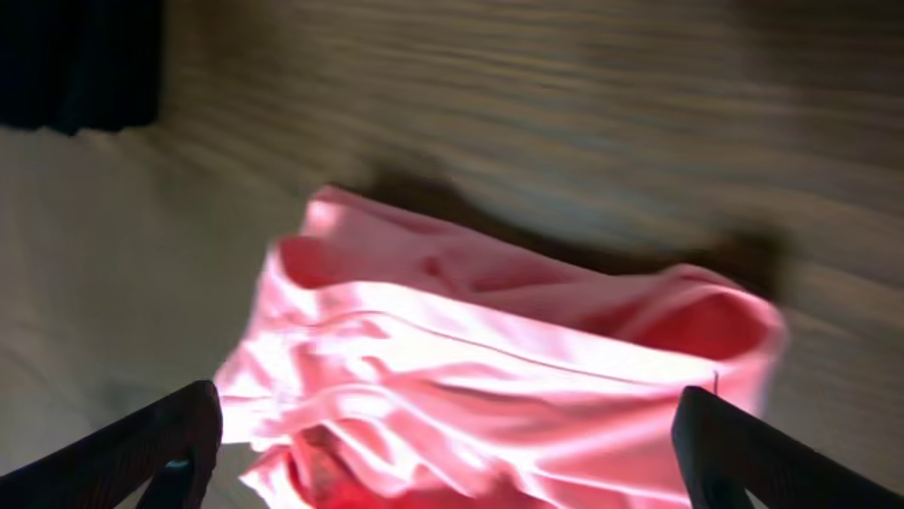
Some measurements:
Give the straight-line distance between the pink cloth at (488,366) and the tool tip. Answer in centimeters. Around 10 centimeters.
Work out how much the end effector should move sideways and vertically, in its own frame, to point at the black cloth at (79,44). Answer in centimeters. 25 centimeters to the left; 7 centimeters up.
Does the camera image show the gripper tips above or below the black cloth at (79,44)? Below.
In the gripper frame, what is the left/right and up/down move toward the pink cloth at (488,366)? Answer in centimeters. 2 centimeters to the right; 5 centimeters down.
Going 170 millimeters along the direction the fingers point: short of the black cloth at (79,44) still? Yep.
